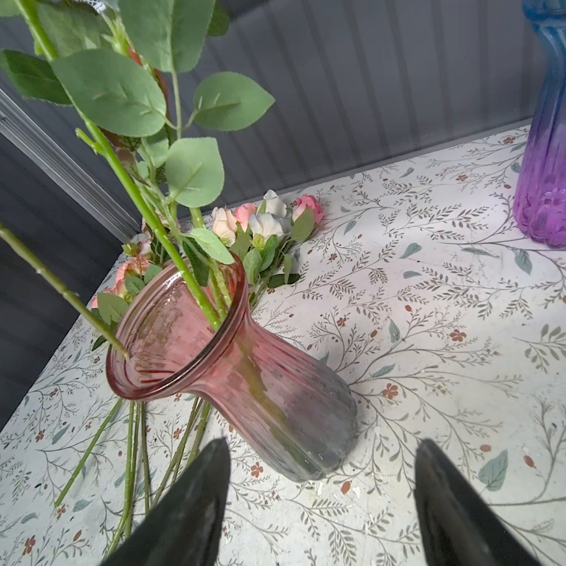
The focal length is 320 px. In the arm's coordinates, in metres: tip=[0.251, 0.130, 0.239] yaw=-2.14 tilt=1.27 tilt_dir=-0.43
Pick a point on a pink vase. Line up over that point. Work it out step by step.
Pink vase: at (286, 402)
Going straight down, the gripper lands at: (434, 549)
Error right in the image ≈ -0.071 m
Error up in the image ≈ 0.072 m
Image right, in the arm's axes = (cos(yaw), sin(yaw)) = (cos(-2.14), sin(-2.14)) = (-0.539, -0.842)
Image up, in the arm's axes = (-sin(yaw), cos(yaw)) = (0.842, -0.539)
Move = error right × image right + error up × image up = -0.071 × (-0.539, -0.842) + 0.072 × (0.842, -0.539) = (0.099, 0.021) m
Target = tip + move = (0.251, 0.130) + (0.099, 0.021) = (0.350, 0.151) m
Distance to move = √(0.099² + 0.021²) = 0.101 m
Lined up before the move (within 0.02 m)? 0.101 ≥ 0.02, so no
